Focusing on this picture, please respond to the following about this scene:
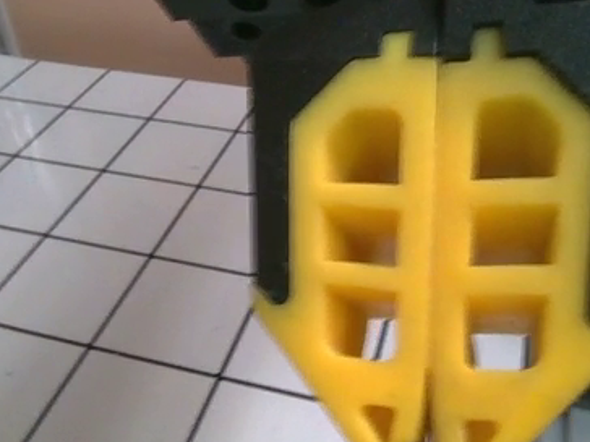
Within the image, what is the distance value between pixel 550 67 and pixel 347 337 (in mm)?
47

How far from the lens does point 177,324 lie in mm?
469

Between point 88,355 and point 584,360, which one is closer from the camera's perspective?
point 584,360

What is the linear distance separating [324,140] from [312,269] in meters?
0.018

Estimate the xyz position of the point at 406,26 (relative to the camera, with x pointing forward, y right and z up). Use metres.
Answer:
(0.085, 0.015, 0.025)

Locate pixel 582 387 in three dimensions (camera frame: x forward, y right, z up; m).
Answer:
(0.080, 0.037, -0.022)

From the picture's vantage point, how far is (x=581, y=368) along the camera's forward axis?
80mm

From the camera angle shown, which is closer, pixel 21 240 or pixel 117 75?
pixel 21 240

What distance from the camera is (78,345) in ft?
1.499

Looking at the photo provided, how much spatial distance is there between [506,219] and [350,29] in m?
0.033

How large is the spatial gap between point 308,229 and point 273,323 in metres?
0.015

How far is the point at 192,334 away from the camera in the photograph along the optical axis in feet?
1.515

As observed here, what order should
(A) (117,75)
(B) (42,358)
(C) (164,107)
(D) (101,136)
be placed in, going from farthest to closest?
1. (A) (117,75)
2. (C) (164,107)
3. (D) (101,136)
4. (B) (42,358)

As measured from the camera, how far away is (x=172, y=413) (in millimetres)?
410

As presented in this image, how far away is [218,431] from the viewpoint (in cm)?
39.8

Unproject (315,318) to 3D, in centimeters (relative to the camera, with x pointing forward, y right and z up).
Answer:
(8.9, 0.3, -1.4)

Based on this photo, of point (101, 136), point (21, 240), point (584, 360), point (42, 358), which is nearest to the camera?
point (584, 360)

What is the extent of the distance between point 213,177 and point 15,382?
26.2 centimetres

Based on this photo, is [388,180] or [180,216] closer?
[388,180]

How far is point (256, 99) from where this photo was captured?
9.1cm

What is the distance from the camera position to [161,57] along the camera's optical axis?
839 millimetres

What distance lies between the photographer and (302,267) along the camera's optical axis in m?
0.089

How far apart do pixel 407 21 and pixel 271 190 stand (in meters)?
0.029
